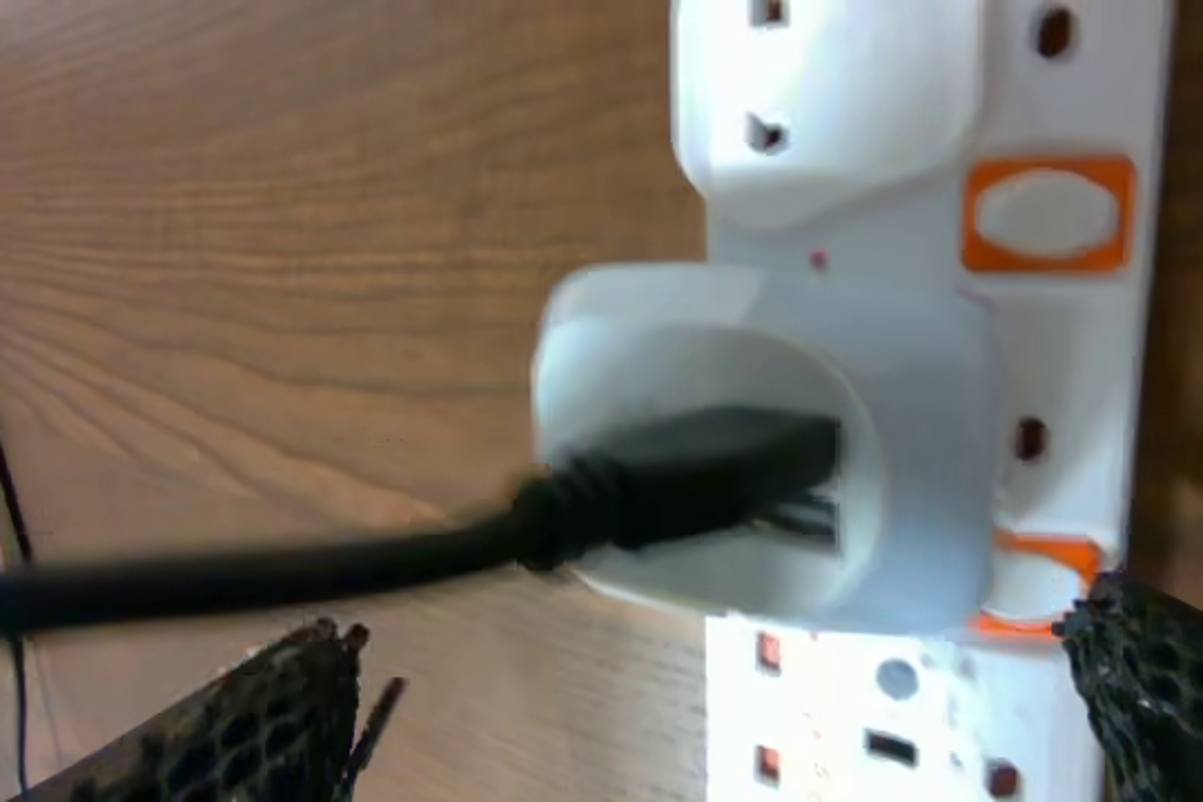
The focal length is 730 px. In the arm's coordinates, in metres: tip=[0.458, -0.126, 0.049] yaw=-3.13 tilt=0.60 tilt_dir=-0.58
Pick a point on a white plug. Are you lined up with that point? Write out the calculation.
White plug: pixel (930, 468)
Going straight down, the gripper lands at: (836, 542)
Error right in the image ≈ 0.029 m
Error up in the image ≈ 0.029 m
Image right, in the arm's axes = (cos(yaw), sin(yaw)) = (cos(-3.13), sin(-3.13)) = (-1.000, -0.012)
Image up, in the arm's axes = (-sin(yaw), cos(yaw)) = (0.012, -1.000)
Move = error right × image right + error up × image up = 0.029 × (-1.000, -0.012) + 0.029 × (0.012, -1.000) = (-0.029, -0.029) m
New position = tip + move = (0.458, -0.126) + (-0.029, -0.029) = (0.429, -0.155) m
Distance to move = √((-0.029)² + (-0.029)²) = 0.041 m
Lined up (within 0.02 m)? 0.041 ≥ 0.02, so no
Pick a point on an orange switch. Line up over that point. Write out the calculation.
Orange switch: pixel (1048, 212)
Going straight down, the gripper lands at: (836, 542)
Error right in the image ≈ 0.038 m
Error up in the image ≈ 0.060 m
Image right, in the arm's axes = (cos(yaw), sin(yaw)) = (cos(-3.13), sin(-3.13)) = (-1.000, -0.012)
Image up, in the arm's axes = (-sin(yaw), cos(yaw)) = (0.012, -1.000)
Move = error right × image right + error up × image up = 0.038 × (-1.000, -0.012) + 0.060 × (0.012, -1.000) = (-0.037, -0.060) m
New position = tip + move = (0.458, -0.126) + (-0.037, -0.060) = (0.421, -0.186) m
Distance to move = √((-0.037)² + (-0.060)²) = 0.070 m
Lined up already (within 0.02 m)? 0.070 ≥ 0.02, so no
